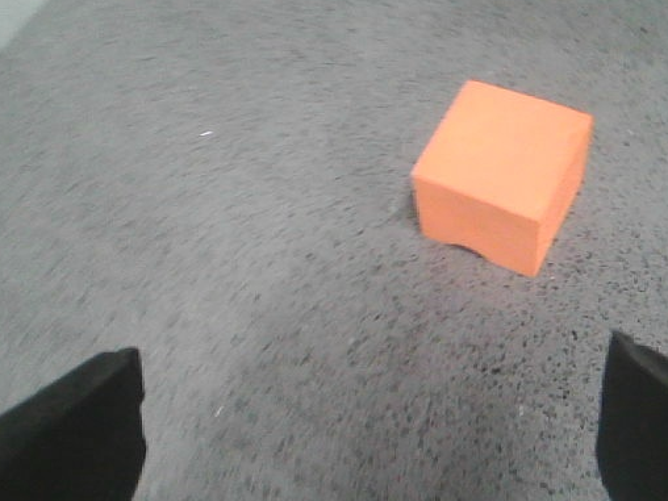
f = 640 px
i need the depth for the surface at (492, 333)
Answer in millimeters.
309 millimeters.
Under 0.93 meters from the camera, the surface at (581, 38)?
Yes.
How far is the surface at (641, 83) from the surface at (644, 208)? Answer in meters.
0.080 meters.
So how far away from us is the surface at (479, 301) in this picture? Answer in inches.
12.5 inches.
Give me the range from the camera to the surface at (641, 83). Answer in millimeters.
353 millimeters.
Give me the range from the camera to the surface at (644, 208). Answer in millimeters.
320 millimeters.
